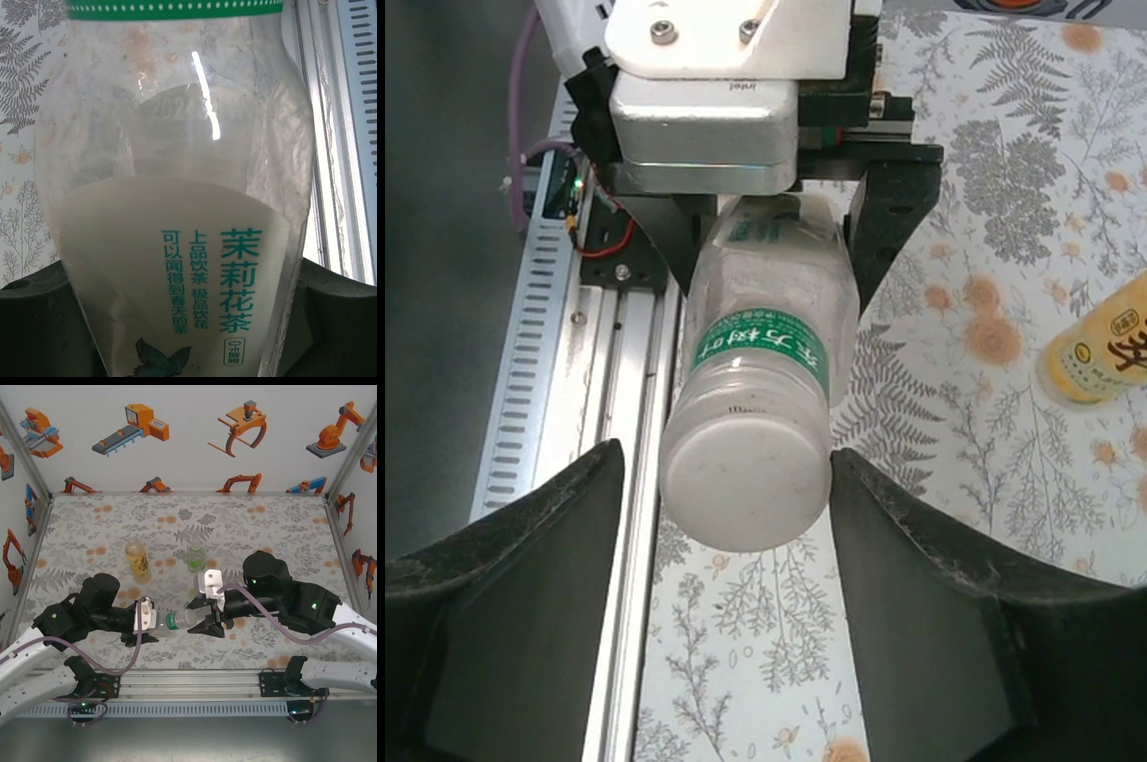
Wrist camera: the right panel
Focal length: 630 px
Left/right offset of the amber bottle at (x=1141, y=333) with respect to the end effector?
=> right: 256mm
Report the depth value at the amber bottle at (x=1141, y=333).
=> 385mm
